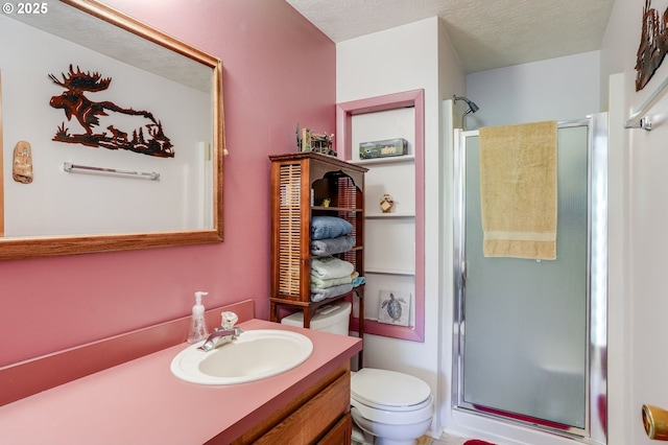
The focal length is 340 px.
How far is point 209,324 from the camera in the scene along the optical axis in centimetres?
137

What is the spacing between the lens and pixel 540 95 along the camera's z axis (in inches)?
104

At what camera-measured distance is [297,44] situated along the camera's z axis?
196 cm

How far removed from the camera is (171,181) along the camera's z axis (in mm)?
1267

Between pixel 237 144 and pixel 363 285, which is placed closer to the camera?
pixel 237 144

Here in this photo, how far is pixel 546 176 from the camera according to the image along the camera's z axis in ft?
6.31

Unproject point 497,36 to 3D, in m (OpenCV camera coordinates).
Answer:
(1.07, -1.22, 2.25)

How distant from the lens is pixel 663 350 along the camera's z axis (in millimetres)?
1070

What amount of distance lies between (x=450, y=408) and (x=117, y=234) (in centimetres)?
208

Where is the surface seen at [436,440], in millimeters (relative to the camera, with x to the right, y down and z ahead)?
(607, 1286, 2031)

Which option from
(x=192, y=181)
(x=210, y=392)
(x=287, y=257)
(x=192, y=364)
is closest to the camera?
(x=210, y=392)

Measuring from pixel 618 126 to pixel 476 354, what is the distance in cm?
147

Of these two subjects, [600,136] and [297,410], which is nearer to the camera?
[297,410]

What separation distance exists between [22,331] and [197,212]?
0.62 m

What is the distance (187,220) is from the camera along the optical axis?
1316mm

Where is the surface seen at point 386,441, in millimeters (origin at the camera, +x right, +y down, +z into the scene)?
(260, 1077, 1693)

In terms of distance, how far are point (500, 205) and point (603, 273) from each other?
61cm

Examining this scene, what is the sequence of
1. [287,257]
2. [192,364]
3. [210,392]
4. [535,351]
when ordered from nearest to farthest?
[210,392] → [192,364] → [287,257] → [535,351]

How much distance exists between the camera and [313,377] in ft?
3.31

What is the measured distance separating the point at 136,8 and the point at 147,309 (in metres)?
1.02

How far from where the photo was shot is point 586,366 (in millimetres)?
1851

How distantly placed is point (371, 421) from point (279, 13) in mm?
2109

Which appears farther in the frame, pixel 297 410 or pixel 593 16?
pixel 593 16
